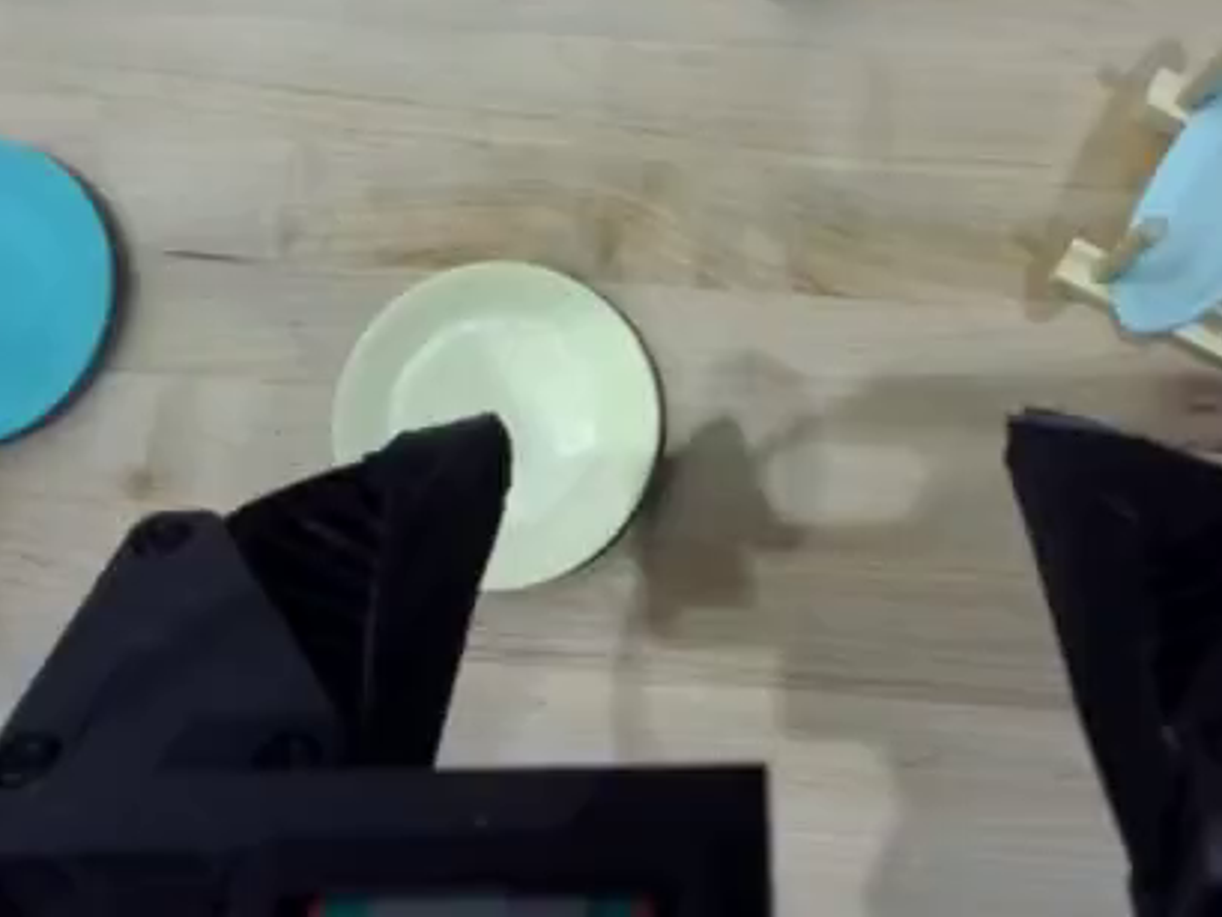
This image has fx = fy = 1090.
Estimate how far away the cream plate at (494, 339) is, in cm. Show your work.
True size ~ 11.5 cm
Edges: (388, 309), (628, 515)
Size in the image = sqrt((628 - 388)**2 + (515 - 309)**2) = 316 px
Depth = focal length * true size / size in the image = 1090 * 11.5 / 316 = 39.7 cm
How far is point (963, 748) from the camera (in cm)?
37.0
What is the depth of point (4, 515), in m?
0.39
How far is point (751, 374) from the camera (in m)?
0.39
